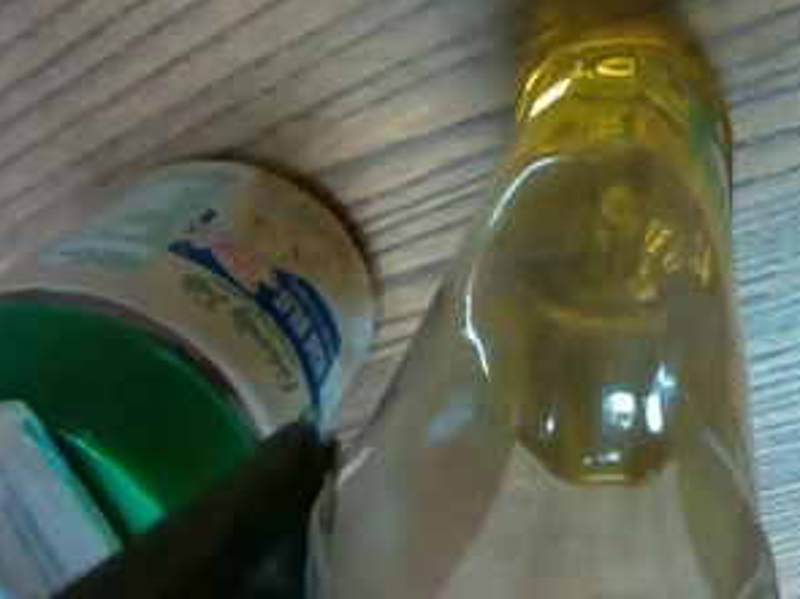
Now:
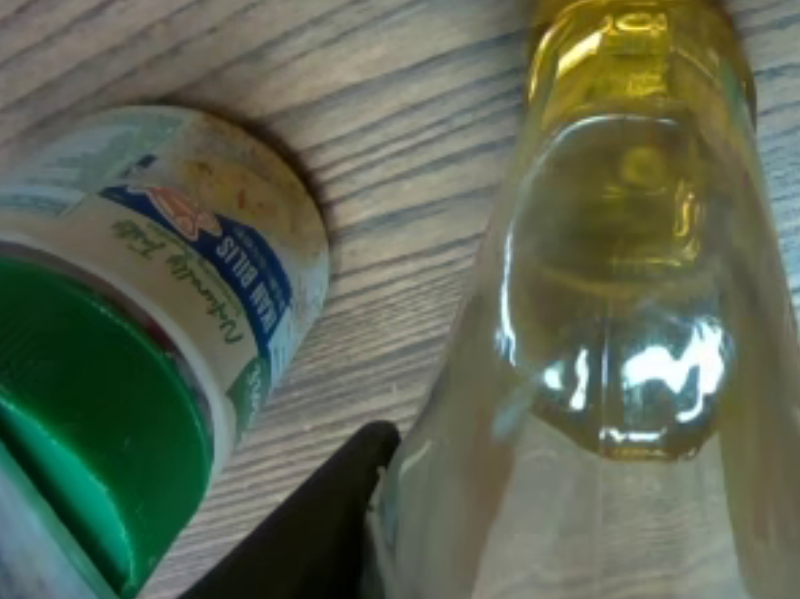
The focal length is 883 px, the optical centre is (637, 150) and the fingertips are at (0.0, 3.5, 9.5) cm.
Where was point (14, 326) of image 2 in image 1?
[96, 376]
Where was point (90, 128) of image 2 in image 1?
[155, 184]
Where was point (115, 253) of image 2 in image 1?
[183, 306]
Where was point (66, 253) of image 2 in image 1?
[139, 306]
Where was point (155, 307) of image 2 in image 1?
[220, 357]
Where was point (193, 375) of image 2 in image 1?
[253, 422]
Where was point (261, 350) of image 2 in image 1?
[313, 398]
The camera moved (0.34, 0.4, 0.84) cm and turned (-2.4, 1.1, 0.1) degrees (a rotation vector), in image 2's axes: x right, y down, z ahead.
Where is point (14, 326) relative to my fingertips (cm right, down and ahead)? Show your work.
Same point in image 1: (96, 376)
Lens distortion: small
Without the rotation = (96, 376) rotated by (2.4, -1.1, -0.1) degrees = (78, 340)
Parallax in x = 78 - 14 = 64 px
Pixels from centre = 78 - 637 = -559 px
Depth = (focal length * move right - pixels from centre * move ahead) / parallax = (883 * 0.34 - (-559) * 0.84) / 64 = (300.22 - (-469.56)) / 64 = 769.78 / 64 = 12.0 cm
Right of the camera = (x - centre x) * depth / focal length = (14 - 637) * 12.0 / 883 = -8.5 cm
Down from the camera = (y - centre y) * depth / focal length = (326 - 150) * 12.0 / 883 = 2.4 cm
From the fingertips = (right, down, depth) - fingertips = (-8.5, 2.4, 12.0) - (0.0, 3.5, 9.5) = (-8.5, -1.1, 2.5) cm
Between the fingers? no
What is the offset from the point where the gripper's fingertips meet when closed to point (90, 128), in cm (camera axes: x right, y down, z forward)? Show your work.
Same point in image 1: (155, 184)
Lens distortion: small
Without the rotation = (155, 184) rotated by (2.4, -1.1, -0.1) degrees = (133, 148)
Parallax in x = 133 - 90 = 43 px
Pixels from centre = 133 - 637 = -504 px
Depth = (focal length * move right - pixels from centre * move ahead) / parallax = (883 * 0.34 - (-504) * 0.84) / 43 = (300.22 - (-423.36)) / 43 = 723.58 / 43 = 16.8 cm
Right of the camera = (x - centre x) * depth / focal length = (90 - 637) * 16.8 / 883 = -10.4 cm
Down from the camera = (y - centre y) * depth / focal length = (128 - 150) * 16.8 / 883 = -0.4 cm
From the fingertips = (right, down, depth) - fingertips = (-10.4, -0.4, 16.8) - (0.0, 3.5, 9.5) = (-10.4, -3.9, 7.3) cm
Between the fingers? no
